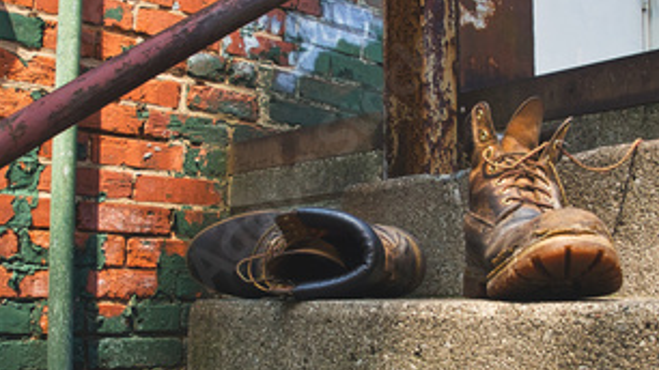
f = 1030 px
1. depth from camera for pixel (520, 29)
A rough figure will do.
182 cm
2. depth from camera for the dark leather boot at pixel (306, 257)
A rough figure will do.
154 cm
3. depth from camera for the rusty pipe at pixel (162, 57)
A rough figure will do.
118 cm
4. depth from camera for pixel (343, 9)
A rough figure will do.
232 cm
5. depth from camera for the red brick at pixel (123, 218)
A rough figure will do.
187 cm
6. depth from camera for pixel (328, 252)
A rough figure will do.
151 cm
